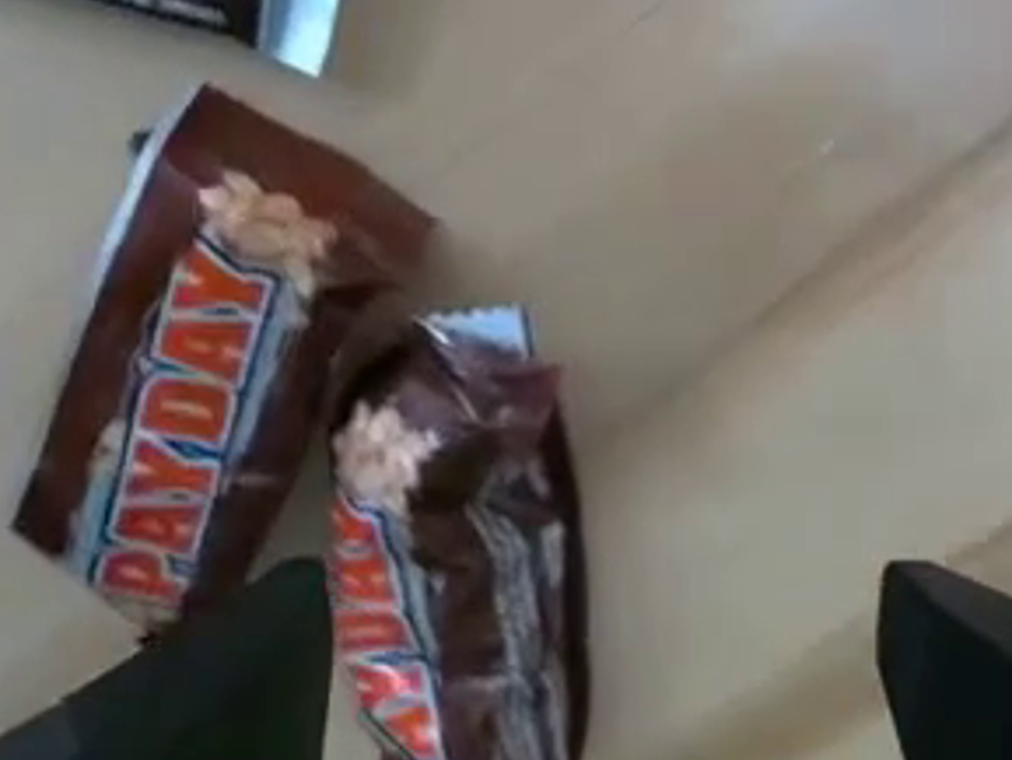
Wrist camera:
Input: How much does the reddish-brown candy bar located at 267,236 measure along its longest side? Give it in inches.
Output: I'd guess 2.9 in.
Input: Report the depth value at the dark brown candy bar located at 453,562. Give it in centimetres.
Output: 17.0 cm from the camera.
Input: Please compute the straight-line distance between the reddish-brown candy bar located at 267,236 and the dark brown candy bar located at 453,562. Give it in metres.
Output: Somewhere around 0.055 m.
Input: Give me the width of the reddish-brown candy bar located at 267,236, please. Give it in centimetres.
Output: My estimate is 3.6 cm.
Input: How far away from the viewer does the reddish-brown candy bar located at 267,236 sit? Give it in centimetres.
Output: Its depth is about 15.6 cm.
